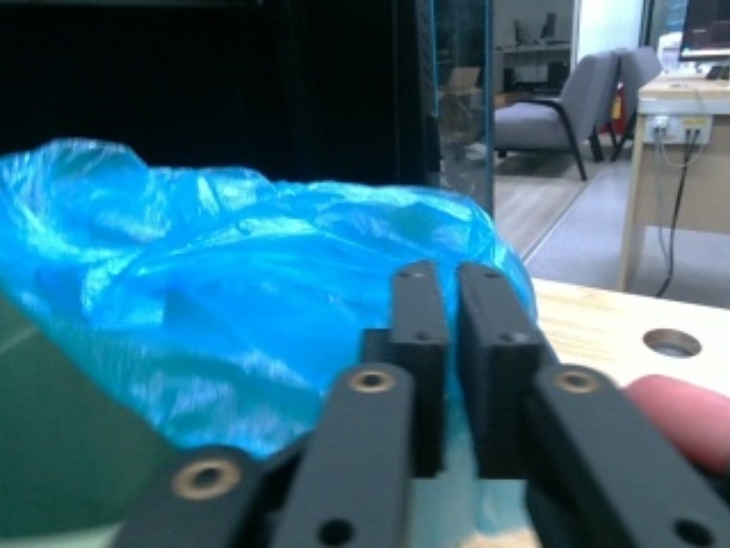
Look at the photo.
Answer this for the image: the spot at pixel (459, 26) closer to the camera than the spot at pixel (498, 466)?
No.
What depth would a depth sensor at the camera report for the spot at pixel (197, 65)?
~135 centimetres.
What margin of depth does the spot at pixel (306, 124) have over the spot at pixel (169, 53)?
~31 centimetres.
